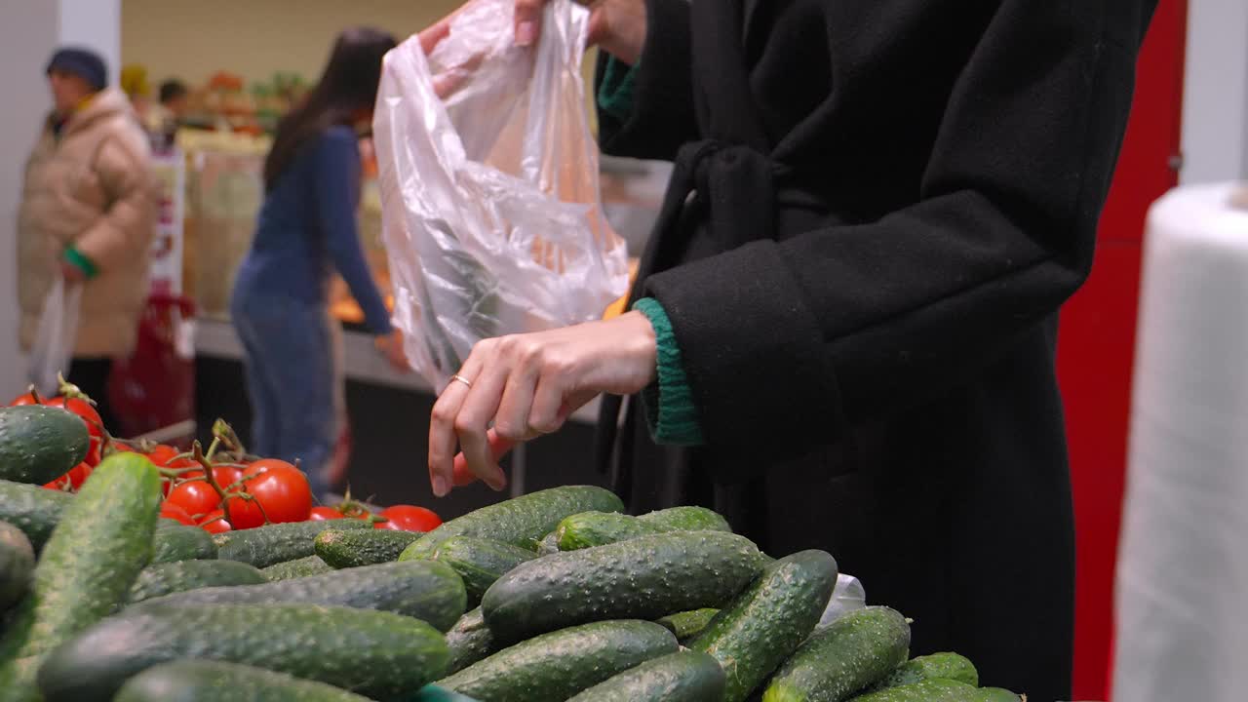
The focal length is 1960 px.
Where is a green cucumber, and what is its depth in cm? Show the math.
Location: (350, 591)
Edge pixels: (142, 604), (462, 591)
Apparent size = sqrt((462 - 142)**2 + (604 - 591)**2) = 320 px
Actual size ~ 15.4 cm
Distance = focal length * actual size / apparent size = 1960 * 15.4 / 320 = 94.3 cm
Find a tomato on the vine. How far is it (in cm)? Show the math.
Location: (279, 489)
Edge pixels: (248, 466), (310, 514)
Apparent size = sqrt((310 - 248)**2 + (514 - 466)**2) = 78 px
Actual size ~ 4.8 cm
Distance = focal length * actual size / apparent size = 1960 * 4.8 / 78 = 120.6 cm
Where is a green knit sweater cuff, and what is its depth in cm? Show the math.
Location: (669, 386)
Edge pixels: (651, 297), (679, 445)
Apparent size = sqrt((679 - 651)**2 + (445 - 297)**2) = 151 px
Actual size ~ 8.3 cm
Distance = focal length * actual size / apparent size = 1960 * 8.3 / 151 = 107.7 cm
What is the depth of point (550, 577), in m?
0.983
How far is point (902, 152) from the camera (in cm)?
117.3
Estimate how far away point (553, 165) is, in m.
1.298
